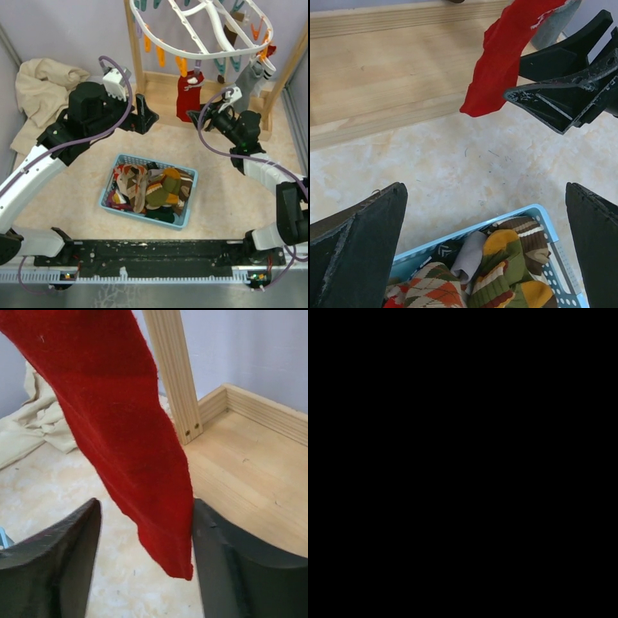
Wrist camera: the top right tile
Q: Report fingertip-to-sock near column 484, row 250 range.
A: 26.2 cm
